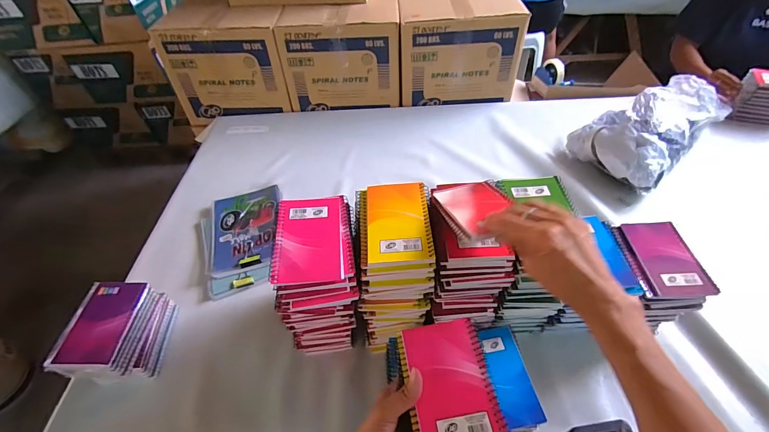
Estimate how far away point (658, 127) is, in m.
0.803
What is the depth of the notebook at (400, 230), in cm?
45.9
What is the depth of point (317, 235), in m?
0.444
